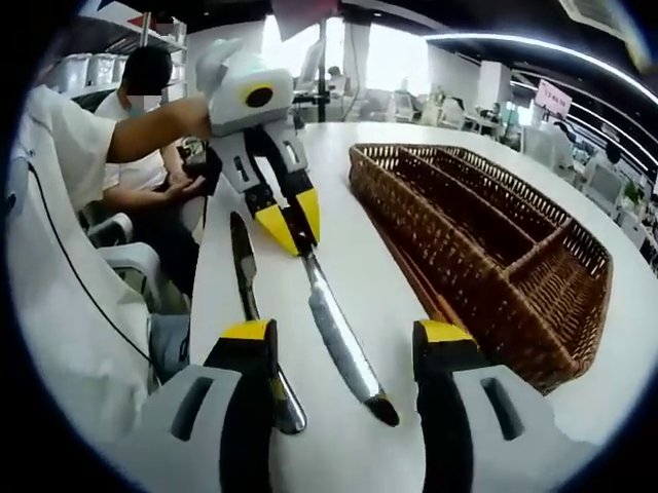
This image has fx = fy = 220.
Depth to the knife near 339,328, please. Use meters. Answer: about 0.133 m
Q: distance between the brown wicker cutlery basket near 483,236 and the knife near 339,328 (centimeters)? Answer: about 17.1 cm
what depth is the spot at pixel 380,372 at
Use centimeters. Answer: about 10.8 cm
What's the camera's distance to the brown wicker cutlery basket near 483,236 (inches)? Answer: about 7.6 in
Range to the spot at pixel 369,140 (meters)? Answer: about 0.521 m
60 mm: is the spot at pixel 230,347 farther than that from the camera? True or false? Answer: true
